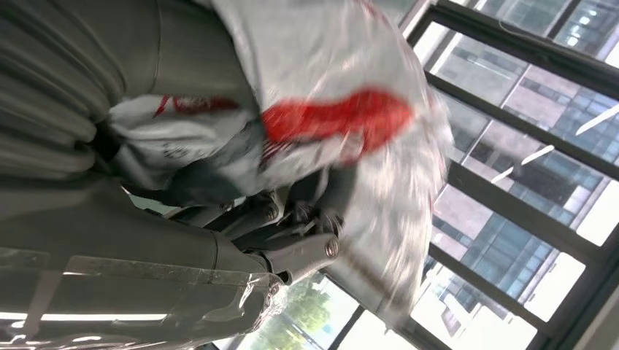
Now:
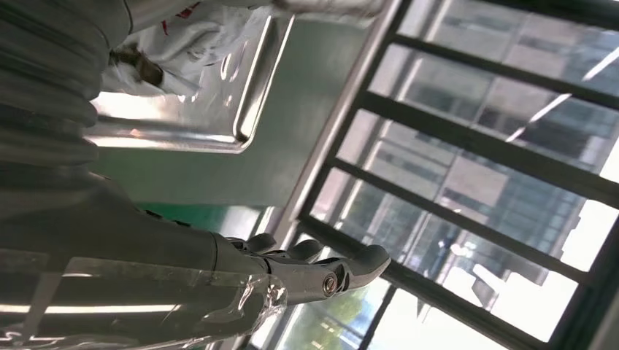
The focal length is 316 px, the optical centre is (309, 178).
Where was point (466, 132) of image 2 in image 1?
[456, 167]
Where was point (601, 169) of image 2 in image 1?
[581, 221]
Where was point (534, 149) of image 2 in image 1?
[518, 194]
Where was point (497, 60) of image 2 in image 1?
[497, 102]
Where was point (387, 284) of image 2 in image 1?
[357, 304]
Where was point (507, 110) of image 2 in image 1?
[501, 147]
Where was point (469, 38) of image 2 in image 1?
[475, 72]
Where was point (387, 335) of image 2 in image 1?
out of view
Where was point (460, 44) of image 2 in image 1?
[466, 76]
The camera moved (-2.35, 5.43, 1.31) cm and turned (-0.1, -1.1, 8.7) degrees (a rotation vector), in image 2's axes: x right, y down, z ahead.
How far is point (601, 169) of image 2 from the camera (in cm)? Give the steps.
In image 1: (581, 221)
Lens distortion: small
Corrected for the turn = (581, 221) rotated by (0.1, 1.1, -8.7) degrees = (595, 178)
Shift in y = 178 - 169 = 9 px, too small to triangulate
Estimated depth ≈ 192.4 cm
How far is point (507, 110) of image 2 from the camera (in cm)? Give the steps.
In image 1: (501, 147)
Lens distortion: small
Corrected for the turn = (501, 147) rotated by (0.1, 1.1, -8.7) degrees = (502, 117)
Shift in y = 117 - 110 = 7 px, too small to triangulate
Estimated depth ≈ 214.9 cm
